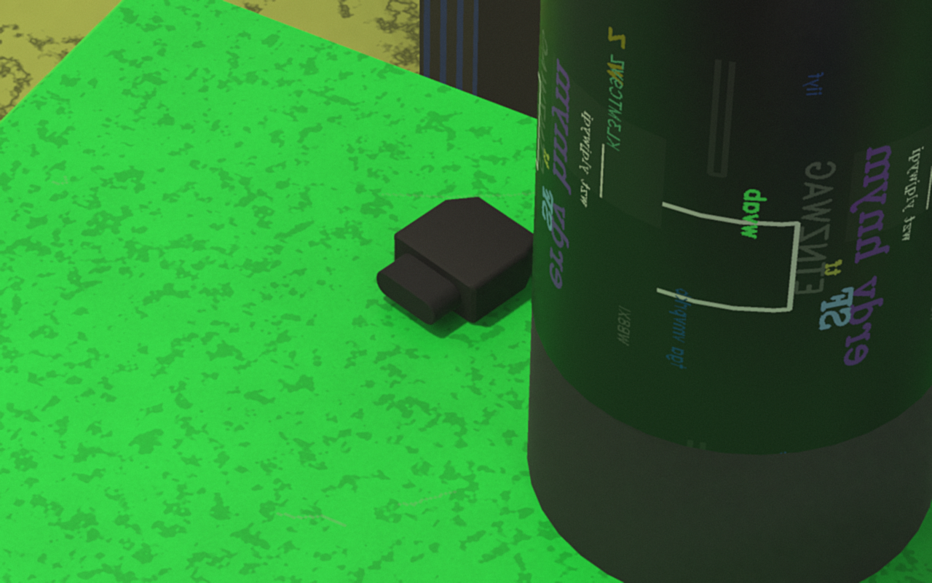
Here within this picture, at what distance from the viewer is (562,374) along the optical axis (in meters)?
0.671

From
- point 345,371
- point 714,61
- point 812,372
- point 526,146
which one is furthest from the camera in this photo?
point 526,146

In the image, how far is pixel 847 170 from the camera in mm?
615

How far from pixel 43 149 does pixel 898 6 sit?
0.235 meters

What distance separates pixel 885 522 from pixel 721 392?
0.054m

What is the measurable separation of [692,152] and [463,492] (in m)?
0.115

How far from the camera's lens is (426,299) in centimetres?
73.1

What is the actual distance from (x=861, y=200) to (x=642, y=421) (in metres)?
0.064

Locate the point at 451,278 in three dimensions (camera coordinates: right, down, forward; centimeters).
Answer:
(-0.3, -0.2, 73.4)

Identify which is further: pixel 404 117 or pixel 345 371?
pixel 404 117

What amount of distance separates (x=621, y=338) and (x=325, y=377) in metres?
0.094

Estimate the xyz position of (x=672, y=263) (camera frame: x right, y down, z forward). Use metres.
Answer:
(0.034, -0.005, 0.631)

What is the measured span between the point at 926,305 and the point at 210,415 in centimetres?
14.5

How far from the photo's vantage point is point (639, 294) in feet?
2.100

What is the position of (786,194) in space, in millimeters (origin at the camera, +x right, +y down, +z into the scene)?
(51, -16, 616)

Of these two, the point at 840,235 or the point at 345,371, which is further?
the point at 345,371

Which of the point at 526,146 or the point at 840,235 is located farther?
the point at 526,146

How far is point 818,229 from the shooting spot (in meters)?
0.622

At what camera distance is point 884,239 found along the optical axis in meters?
0.629

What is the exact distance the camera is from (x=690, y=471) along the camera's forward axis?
0.663m

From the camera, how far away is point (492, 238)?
74.0 centimetres

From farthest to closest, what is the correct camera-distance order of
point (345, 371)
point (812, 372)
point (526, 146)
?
point (526, 146) → point (345, 371) → point (812, 372)

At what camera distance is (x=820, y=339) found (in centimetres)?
64.0
